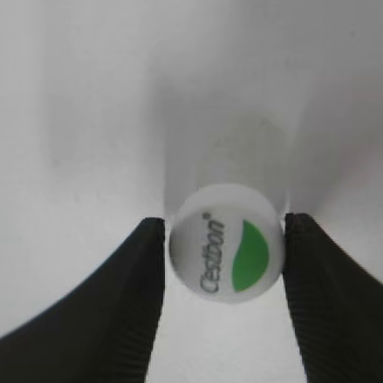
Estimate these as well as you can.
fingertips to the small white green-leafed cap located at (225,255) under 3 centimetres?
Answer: Yes.
